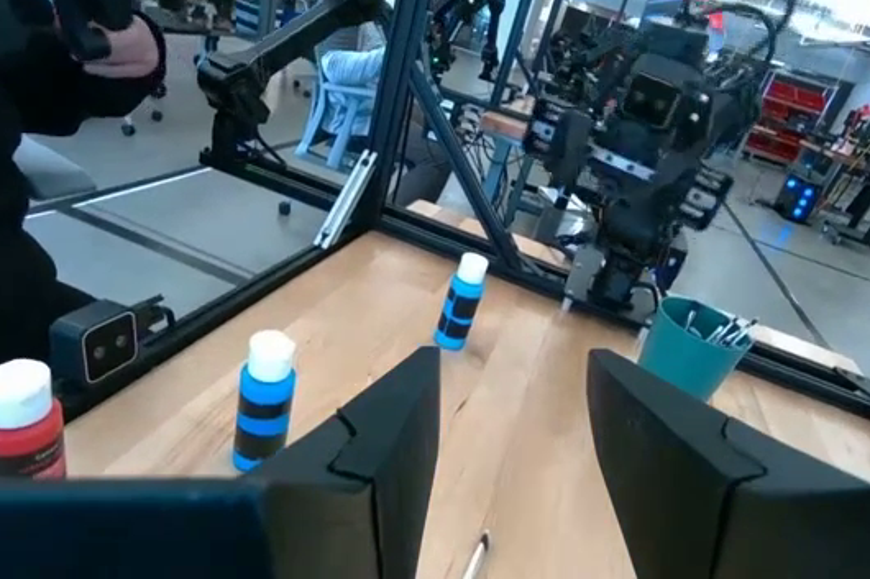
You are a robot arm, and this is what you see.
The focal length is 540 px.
> If the arm was aimed at the blue paint bottle at [270, 376] but stopped at the red bottle at [18, 422], on which side of its target did it miss, right or left?
A) left
B) right
A
> In a mirrored, selfie-style preview of this shot, which way from the red bottle at [18, 422] is the blue paint bottle at [270, 376]: right or left?
A) left
B) right
A
> From the camera's view, which side of the gripper, right or left, is the same side the cap at [15, 389] is on?
A) right
B) left
B
